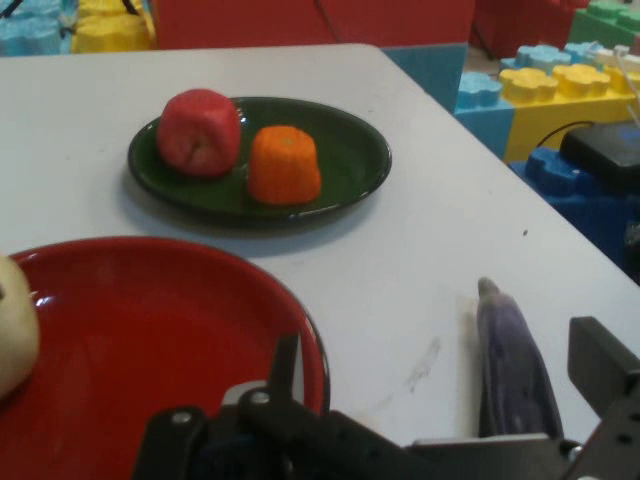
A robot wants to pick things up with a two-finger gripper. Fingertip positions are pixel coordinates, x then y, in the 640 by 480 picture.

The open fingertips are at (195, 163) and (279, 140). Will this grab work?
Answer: No

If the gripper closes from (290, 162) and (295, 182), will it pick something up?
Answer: No

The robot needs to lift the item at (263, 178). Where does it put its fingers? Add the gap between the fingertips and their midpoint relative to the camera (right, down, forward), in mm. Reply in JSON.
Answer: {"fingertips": [[236, 171], [331, 175]], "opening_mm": 79, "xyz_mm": [-31, -55, 502]}

